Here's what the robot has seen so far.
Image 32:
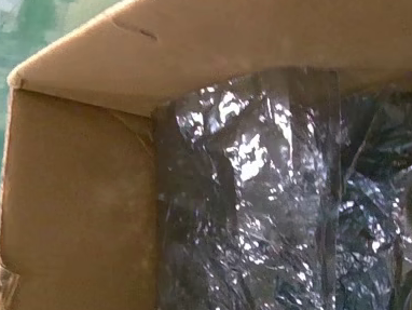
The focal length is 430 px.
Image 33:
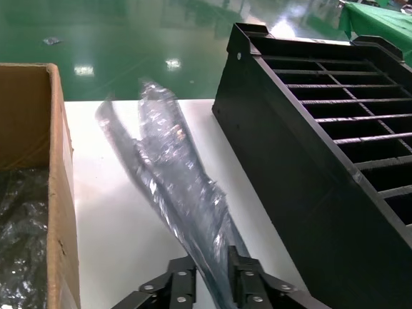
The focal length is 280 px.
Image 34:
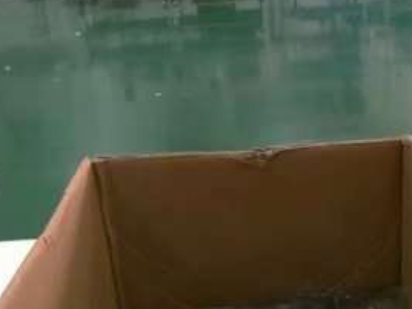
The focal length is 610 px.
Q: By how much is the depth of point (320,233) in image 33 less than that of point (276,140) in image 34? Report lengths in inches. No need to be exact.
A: 102
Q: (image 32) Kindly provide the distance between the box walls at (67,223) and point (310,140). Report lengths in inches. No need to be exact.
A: 6
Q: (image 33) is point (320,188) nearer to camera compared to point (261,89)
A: Yes.
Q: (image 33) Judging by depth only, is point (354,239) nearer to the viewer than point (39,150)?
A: Yes.
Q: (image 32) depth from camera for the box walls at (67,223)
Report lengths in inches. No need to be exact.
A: 10
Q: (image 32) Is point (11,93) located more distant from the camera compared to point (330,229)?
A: Yes.
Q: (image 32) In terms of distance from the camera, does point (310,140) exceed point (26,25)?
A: No.
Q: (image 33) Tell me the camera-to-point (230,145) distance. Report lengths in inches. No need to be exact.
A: 19
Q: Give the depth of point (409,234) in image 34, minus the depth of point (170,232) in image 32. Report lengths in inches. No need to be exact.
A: 7
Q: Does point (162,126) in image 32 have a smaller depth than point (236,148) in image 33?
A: Yes.
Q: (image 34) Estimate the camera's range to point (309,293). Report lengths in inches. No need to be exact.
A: 19
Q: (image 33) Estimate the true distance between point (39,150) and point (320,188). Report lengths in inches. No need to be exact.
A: 12
